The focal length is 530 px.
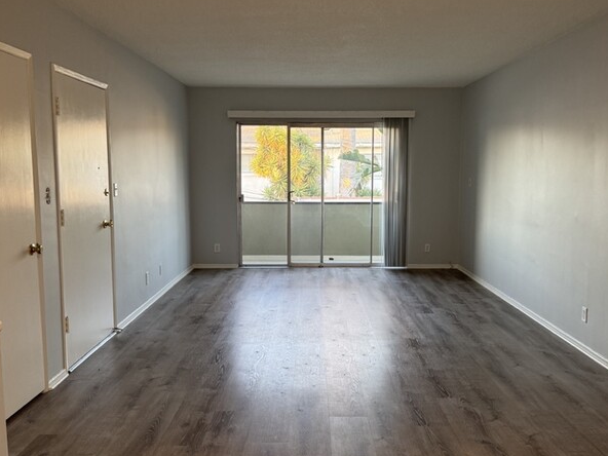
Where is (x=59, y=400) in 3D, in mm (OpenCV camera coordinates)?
(-1484, 1044, 3249)

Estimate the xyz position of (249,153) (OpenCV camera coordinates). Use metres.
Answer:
(-0.77, -1.05, 7.46)

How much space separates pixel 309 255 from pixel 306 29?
158 inches

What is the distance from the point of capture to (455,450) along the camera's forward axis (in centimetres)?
261

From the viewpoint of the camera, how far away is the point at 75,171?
3.78m

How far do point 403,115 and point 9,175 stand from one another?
534 cm

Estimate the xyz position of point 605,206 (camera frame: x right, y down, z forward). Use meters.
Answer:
(2.15, -0.15, 3.70)

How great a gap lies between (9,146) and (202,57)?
2.64 metres

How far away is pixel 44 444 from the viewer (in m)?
2.72

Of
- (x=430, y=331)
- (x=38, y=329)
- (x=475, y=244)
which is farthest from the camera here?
(x=475, y=244)

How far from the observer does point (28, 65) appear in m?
3.18

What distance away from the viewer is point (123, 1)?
350 centimetres

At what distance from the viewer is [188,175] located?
7.32 m

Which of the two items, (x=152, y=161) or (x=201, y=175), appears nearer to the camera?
(x=152, y=161)

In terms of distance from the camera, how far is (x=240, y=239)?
7.56m

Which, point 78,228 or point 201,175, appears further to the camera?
point 201,175

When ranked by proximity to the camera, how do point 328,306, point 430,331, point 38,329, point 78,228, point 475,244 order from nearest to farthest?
point 38,329
point 78,228
point 430,331
point 328,306
point 475,244

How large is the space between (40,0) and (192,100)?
3971 millimetres

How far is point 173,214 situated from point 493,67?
13.4 feet

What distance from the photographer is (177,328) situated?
4.72 meters

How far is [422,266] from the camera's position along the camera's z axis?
7554 mm

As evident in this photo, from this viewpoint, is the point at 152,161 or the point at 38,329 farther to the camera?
the point at 152,161

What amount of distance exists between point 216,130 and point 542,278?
4.65 metres
